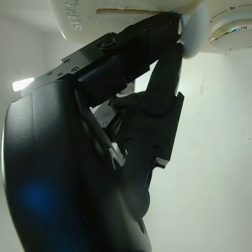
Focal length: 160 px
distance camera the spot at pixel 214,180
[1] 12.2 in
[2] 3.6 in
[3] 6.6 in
3
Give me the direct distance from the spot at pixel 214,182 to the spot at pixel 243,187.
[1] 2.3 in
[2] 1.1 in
2
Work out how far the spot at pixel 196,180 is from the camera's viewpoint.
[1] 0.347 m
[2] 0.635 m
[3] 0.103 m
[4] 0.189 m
4
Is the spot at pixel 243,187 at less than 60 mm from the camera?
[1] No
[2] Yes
1
